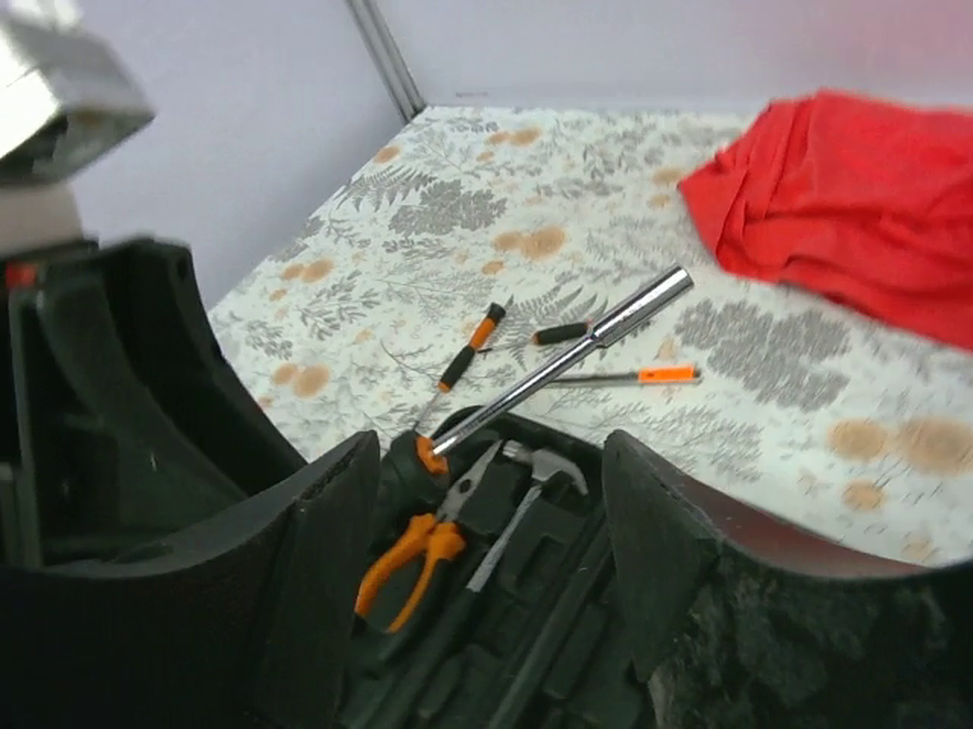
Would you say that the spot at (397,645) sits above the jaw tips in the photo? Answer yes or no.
No
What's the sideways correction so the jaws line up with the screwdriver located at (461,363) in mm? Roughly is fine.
26 left
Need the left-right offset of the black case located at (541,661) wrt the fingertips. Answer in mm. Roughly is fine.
27 right
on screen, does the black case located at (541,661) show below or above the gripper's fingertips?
Below
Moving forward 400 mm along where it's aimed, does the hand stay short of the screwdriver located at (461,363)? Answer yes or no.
No
